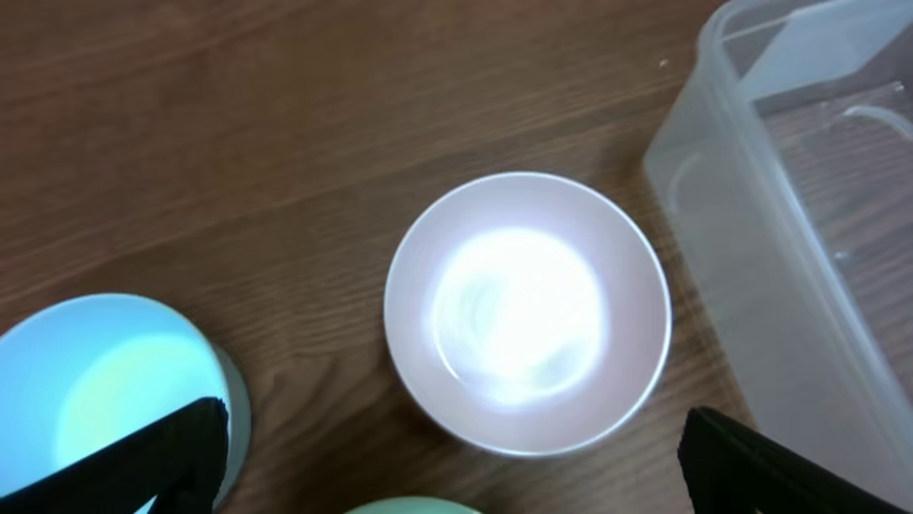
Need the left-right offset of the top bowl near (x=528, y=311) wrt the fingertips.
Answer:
About 3.6 cm to the right.
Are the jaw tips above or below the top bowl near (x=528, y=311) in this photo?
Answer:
The jaw tips appear below the top bowl near (x=528, y=311) in the photo.
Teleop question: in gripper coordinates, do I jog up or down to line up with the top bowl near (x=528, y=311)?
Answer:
Go down.
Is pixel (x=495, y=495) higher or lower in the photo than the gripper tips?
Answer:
Pixel (x=495, y=495) is lower in the photo.
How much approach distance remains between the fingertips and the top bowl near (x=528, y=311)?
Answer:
Something like 12.5 cm.
